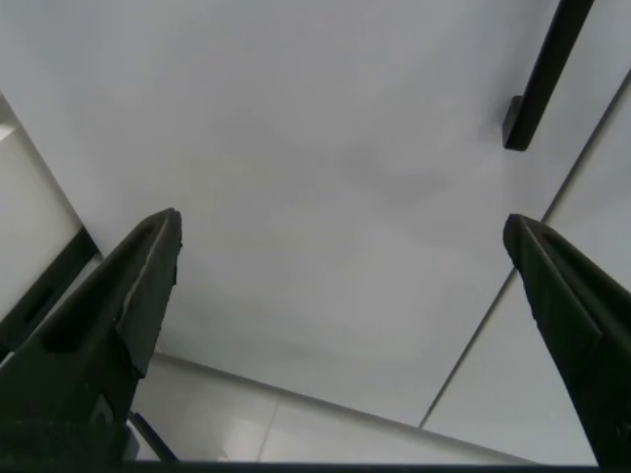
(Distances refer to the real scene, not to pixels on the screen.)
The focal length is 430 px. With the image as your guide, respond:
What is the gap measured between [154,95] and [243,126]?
6.5 cm

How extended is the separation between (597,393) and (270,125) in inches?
9.52

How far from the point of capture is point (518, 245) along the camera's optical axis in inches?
4.80

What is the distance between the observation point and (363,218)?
0.331 m

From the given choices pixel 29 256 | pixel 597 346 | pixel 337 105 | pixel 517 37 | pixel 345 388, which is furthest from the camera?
pixel 345 388

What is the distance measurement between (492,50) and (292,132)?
0.421 feet

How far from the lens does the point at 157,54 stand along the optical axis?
0.871 ft

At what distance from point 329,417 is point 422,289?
39.7 cm

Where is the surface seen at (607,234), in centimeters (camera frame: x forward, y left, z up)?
(27.6, -18.8, 0.1)

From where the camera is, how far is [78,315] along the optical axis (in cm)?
8.3

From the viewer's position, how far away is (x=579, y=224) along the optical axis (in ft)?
0.905

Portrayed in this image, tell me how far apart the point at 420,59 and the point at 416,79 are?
0.011 meters

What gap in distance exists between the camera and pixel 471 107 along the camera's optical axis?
0.789 feet

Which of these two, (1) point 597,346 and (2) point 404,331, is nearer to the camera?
(1) point 597,346

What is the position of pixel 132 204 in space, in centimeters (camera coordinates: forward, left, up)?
(39.5, 17.0, 3.0)

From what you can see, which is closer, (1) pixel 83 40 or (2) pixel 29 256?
(1) pixel 83 40

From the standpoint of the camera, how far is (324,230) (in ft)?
1.162

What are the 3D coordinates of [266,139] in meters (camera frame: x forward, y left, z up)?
(0.296, 0.034, 0.067)

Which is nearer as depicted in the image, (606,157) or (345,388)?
(606,157)

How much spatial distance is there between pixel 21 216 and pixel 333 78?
0.333 meters

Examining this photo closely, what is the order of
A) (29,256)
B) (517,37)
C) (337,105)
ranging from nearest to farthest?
(517,37), (337,105), (29,256)

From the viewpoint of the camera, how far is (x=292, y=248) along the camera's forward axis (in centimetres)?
38.5

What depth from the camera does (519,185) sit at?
27.0cm
